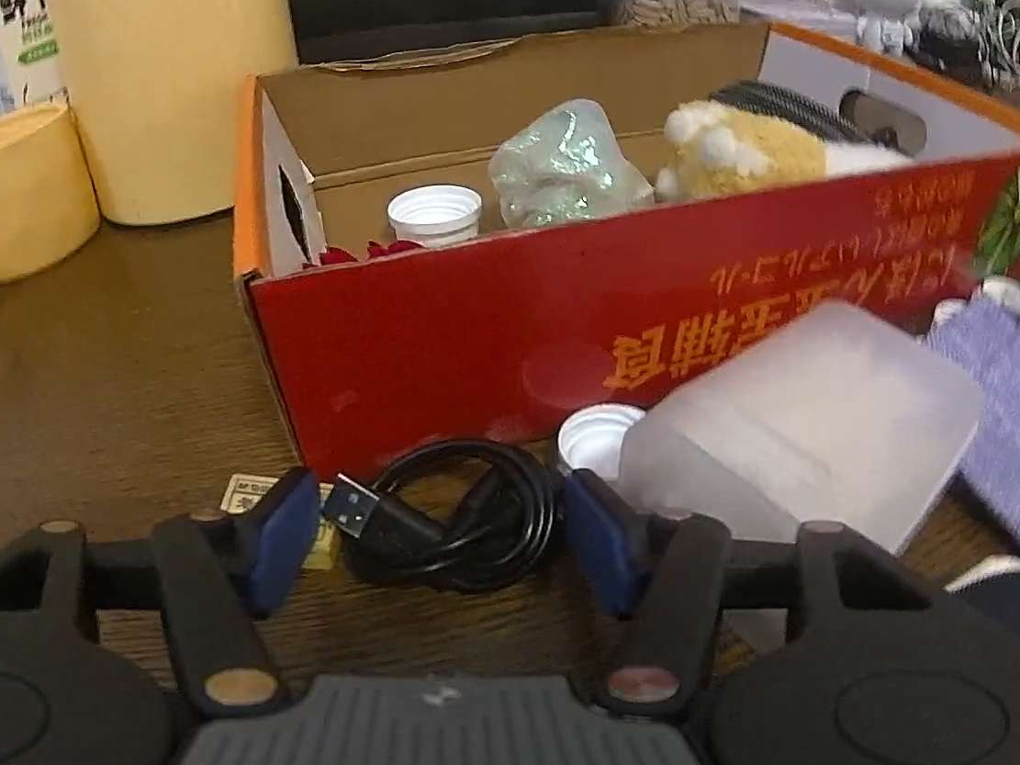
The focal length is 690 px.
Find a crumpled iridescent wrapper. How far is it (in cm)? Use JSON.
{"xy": [563, 164], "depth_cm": 26.1}
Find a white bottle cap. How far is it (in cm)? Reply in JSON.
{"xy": [434, 215], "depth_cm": 29.1}
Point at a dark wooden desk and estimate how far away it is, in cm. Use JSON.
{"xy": [81, 403], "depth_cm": 23.4}
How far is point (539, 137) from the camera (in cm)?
26.7
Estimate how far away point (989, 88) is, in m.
0.520
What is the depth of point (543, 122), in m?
0.269
